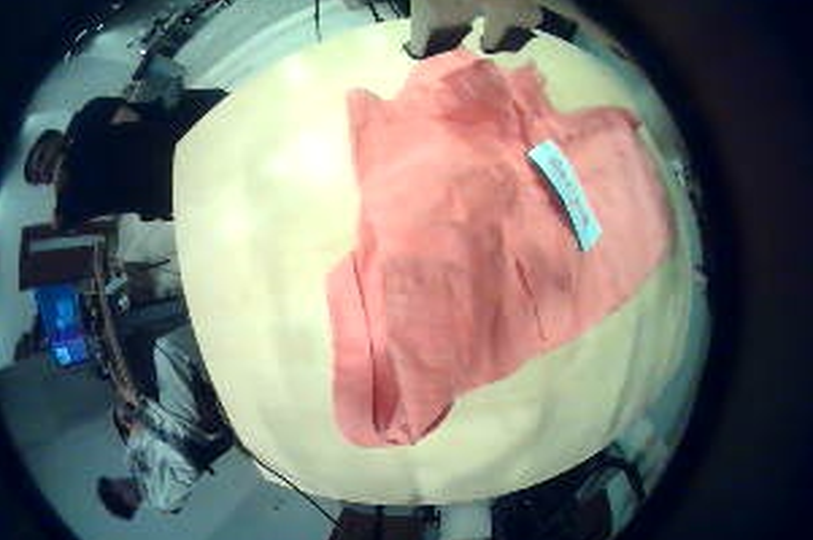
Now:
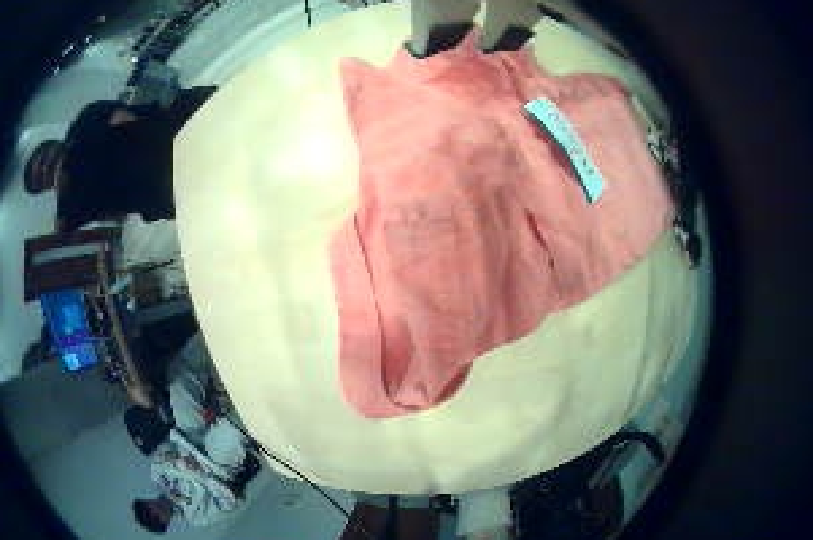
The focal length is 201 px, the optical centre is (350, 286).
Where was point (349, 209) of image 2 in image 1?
[349, 246]
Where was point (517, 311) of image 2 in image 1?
[501, 355]
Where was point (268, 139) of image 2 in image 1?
[271, 163]
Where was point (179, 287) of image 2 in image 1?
[173, 288]
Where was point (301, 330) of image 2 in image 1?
[297, 355]
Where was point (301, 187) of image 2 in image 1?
[302, 218]
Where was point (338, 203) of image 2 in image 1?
[338, 236]
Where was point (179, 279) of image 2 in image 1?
[174, 281]
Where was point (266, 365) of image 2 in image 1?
[261, 384]
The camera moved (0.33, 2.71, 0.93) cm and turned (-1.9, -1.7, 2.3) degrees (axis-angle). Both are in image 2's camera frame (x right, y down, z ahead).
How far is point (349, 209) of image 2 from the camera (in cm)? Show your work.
Same point in image 1: (349, 246)
Lens distortion: small
Corrected for the turn = (349, 246) rotated by (1.9, 1.7, -2.3) degrees = (353, 239)
Parallax in y = 239 - 209 = 30 px
Pixels from centre = 239 - 286 = -47 px
Depth = (focal length × move down - pixels from centre × move ahead) / parallax = (201 × 2.71 - (-47) × 0.93) / 30 = (544.71 - (-43.71)) / 30 = 588.42 / 30 = 19.6 cm
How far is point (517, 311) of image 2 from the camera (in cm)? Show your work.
Same point in image 1: (501, 355)
Lens distortion: too large to triangulate
Depth by eye ≈ 10.8 cm
